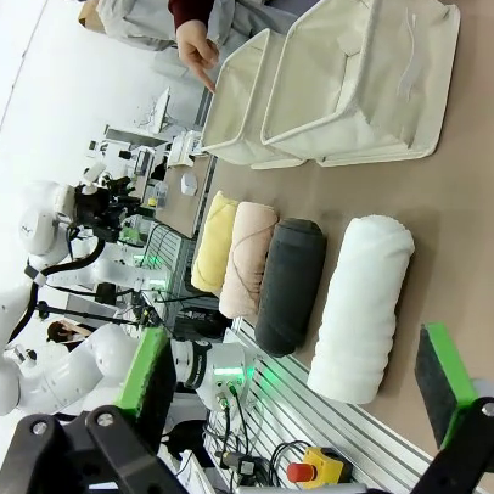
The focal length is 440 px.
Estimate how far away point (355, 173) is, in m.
0.65
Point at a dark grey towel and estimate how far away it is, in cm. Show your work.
Location: (296, 254)
Opposite edges: (275, 356), (304, 220)
Size in pixels = √((304 - 275)² + (356 - 220)²) = 139 px
Actual size ≈ 20.9 cm
Depth = focal length · actual size / size in pixels = 440 · 20.9 / 139 = 66.2 cm
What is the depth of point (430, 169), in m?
0.52
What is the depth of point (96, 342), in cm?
95.1
